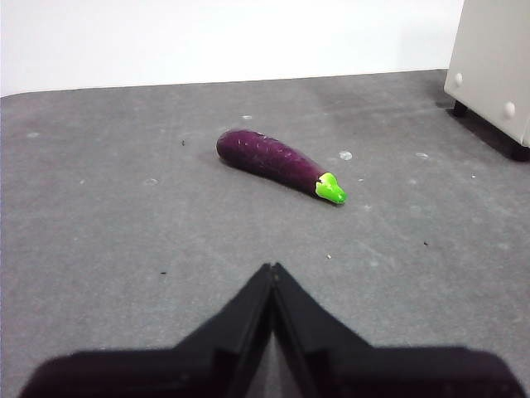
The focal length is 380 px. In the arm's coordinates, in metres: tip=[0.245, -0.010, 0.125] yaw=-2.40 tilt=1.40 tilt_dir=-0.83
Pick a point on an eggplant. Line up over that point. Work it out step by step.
Eggplant: pixel (277, 162)
Where the gripper would land: below the image
Error right in the image ≈ 0.005 m
Error up in the image ≈ 0.261 m
Image right, in the arm's axes = (cos(yaw), sin(yaw)) = (cos(-2.40), sin(-2.40)) = (-0.737, -0.675)
Image up, in the arm's axes = (-sin(yaw), cos(yaw)) = (0.675, -0.737)
Move = error right × image right + error up × image up = 0.005 × (-0.737, -0.675) + 0.261 × (0.675, -0.737) = (0.172, -0.196) m
Goal = tip + move = (0.245, -0.010) + (0.172, -0.196) = (0.417, -0.206) m
Length of the move = √(0.172² + (-0.196)²) = 0.261 m
Lined up before the move (within 0.02 m)? 0.261 ≥ 0.02, so no
